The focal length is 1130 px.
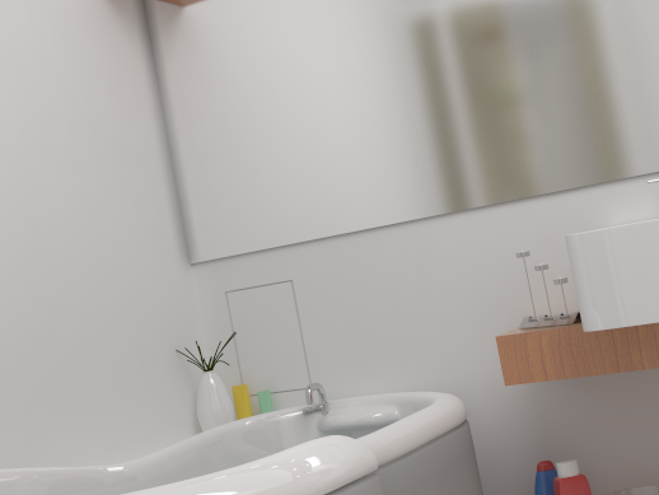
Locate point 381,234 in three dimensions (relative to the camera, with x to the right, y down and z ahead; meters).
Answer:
(0.15, -0.04, 3.33)

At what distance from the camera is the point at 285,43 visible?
3.41 meters

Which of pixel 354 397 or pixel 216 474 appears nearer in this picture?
pixel 216 474

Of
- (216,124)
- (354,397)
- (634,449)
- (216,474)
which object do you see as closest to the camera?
(216,474)

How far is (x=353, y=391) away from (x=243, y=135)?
33.4 inches

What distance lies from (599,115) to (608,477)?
96 centimetres

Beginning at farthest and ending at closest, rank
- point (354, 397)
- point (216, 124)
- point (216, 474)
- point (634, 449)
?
point (216, 124) → point (354, 397) → point (634, 449) → point (216, 474)

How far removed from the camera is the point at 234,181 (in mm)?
3504

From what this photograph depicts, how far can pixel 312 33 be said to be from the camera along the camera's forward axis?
11.1 feet

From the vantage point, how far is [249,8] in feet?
11.3

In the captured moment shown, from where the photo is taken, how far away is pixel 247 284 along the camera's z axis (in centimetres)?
352

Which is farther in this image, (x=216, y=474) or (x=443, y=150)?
(x=443, y=150)

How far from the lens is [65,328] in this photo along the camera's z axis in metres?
2.95

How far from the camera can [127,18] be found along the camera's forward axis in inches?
138

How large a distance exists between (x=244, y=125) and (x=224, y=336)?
0.67 metres

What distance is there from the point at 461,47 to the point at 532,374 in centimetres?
96

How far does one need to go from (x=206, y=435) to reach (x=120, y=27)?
4.26 ft

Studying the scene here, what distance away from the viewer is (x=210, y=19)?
3.51 metres

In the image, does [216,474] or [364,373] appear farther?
[364,373]

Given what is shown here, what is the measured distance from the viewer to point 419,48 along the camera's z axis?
3246 millimetres

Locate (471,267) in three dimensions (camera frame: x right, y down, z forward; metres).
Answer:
(0.39, 0.06, 3.23)

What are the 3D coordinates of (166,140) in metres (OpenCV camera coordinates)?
(-0.52, -0.34, 3.58)

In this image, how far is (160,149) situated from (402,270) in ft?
2.84
